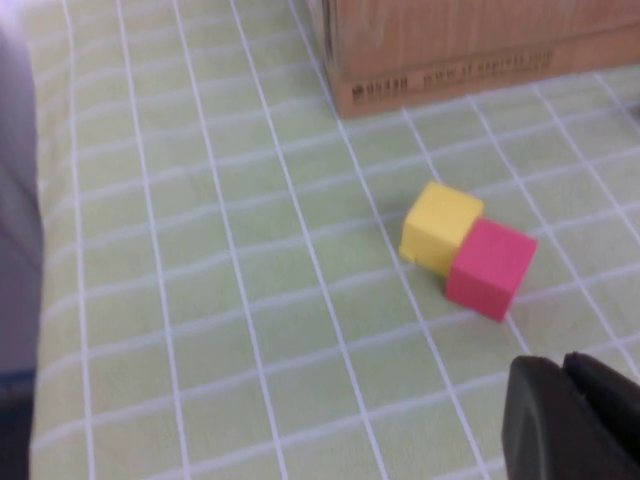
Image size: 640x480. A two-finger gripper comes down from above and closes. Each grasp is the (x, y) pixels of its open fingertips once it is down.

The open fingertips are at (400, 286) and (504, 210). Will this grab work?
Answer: Yes

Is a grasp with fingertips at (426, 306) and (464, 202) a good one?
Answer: Yes

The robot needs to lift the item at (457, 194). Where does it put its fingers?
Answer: [[395, 233], [531, 297]]

